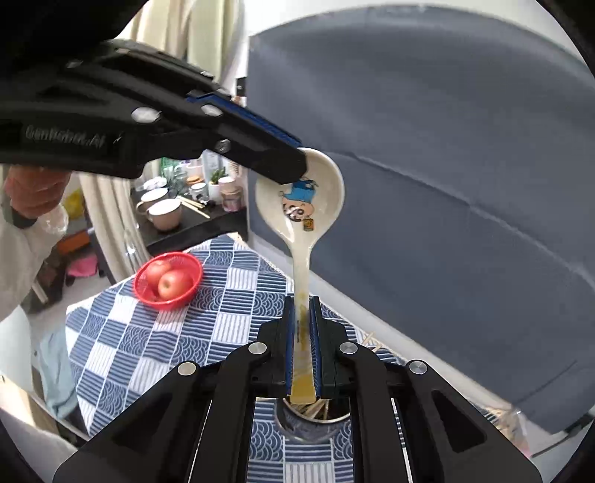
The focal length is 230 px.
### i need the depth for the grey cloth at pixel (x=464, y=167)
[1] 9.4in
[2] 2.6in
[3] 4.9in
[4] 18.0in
[1]

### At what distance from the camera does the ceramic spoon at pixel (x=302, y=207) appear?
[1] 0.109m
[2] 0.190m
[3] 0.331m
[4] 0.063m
[1]

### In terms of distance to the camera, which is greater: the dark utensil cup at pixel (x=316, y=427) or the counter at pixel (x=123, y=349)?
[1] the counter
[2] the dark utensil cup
[1]

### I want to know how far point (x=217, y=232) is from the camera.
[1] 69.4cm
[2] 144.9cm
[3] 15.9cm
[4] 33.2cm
[1]

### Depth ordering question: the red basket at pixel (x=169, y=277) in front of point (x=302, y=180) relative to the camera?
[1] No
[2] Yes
[1]

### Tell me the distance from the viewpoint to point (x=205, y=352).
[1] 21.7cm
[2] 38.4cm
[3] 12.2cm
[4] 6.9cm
[2]

